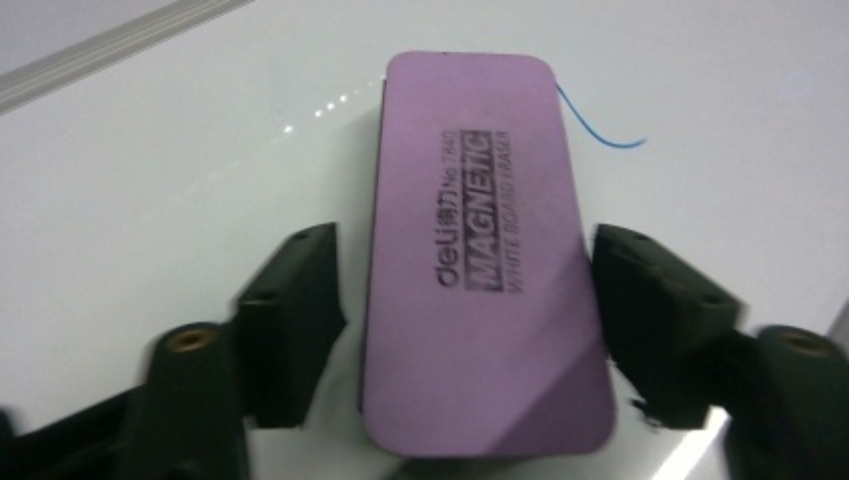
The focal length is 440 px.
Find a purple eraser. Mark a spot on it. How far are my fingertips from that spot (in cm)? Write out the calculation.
Where the fingertips would meet: at (461, 269), depth ≈ 11.4 cm
Purple eraser: at (487, 381), depth ≈ 7.9 cm
Forward = object depth - fingertip depth = 7.9 - 11.4 = -3.5 cm
Right of the fingertips ≈ 0.2 cm
Down from the fingertips ≈ 1.8 cm
Straight-line distance = sqrt(forward^2 + right^2 + down^2) = sqrt((-3.5)^2 + 0.2^2 + 1.8^2) = 3.9 cm
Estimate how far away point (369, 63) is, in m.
0.17
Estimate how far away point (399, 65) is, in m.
0.12
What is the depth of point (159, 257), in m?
0.13
